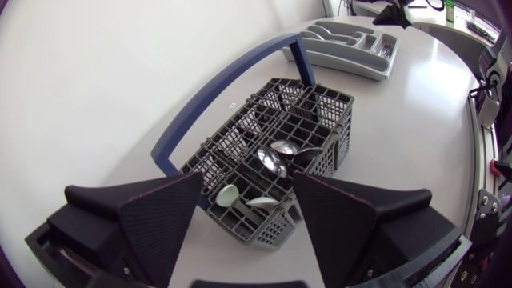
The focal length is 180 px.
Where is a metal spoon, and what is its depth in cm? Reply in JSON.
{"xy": [267, 155], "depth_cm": 16.4}
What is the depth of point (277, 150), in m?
0.168
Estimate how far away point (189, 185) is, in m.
0.085
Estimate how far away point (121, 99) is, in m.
0.523
